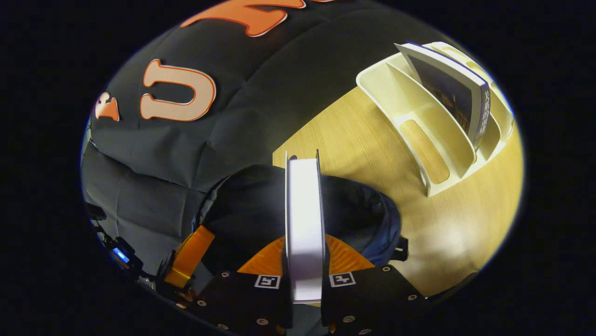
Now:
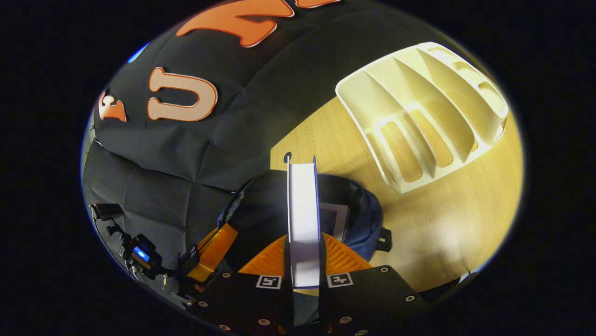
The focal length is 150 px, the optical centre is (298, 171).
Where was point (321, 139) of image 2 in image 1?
[331, 140]
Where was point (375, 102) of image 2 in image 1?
[395, 97]
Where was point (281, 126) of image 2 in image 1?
[284, 127]
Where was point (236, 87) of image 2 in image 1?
[237, 82]
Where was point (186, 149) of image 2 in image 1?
[181, 152]
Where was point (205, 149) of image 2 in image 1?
[201, 152]
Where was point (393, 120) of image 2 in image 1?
[413, 118]
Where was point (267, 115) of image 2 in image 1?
[270, 114]
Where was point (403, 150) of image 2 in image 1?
[426, 149]
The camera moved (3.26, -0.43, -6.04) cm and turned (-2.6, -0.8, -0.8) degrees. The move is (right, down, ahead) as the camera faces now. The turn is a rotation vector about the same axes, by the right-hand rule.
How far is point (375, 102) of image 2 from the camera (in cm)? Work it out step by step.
Same point in image 1: (395, 97)
Lens distortion: too large to triangulate
Depth by eye ≈ 27.9 cm
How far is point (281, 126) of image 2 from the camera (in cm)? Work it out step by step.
Same point in image 1: (284, 127)
Lens distortion: too large to triangulate
Depth by eye ≈ 62.8 cm
